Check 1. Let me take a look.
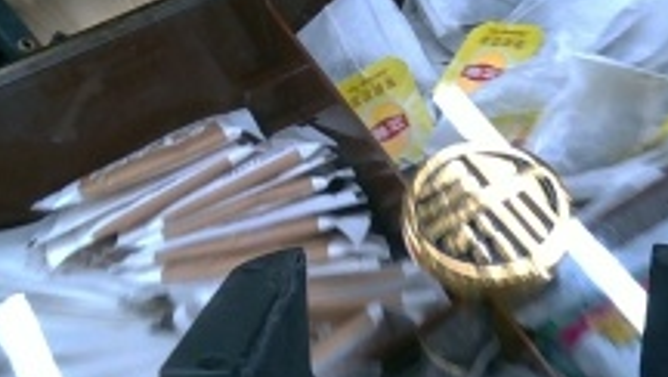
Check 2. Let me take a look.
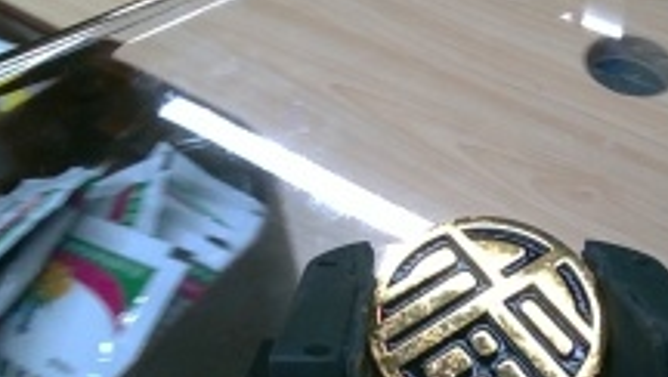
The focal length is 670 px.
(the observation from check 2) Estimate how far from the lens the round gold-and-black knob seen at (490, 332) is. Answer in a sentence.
From where the picture was taken, the round gold-and-black knob seen at (490, 332) is about 8.6 cm away.
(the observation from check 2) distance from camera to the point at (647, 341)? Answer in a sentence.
The point at (647, 341) lies at roughly 7.2 cm from the camera.
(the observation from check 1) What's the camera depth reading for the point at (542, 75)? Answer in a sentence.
The camera sees the point at (542, 75) at a depth of 18.1 cm.
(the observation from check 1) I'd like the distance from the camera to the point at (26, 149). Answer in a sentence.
The distance from the camera to the point at (26, 149) is 21.0 cm.
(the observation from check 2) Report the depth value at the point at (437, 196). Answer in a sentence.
From the lens, the point at (437, 196) is about 30.1 cm away.
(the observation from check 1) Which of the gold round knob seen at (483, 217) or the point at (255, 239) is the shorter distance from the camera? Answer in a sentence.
Looking at the gold round knob seen at (483, 217) and the point at (255, 239), what sits nearer the lens is the gold round knob seen at (483, 217).
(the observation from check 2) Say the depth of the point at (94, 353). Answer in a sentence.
The range from the camera to the point at (94, 353) is 21.4 cm.
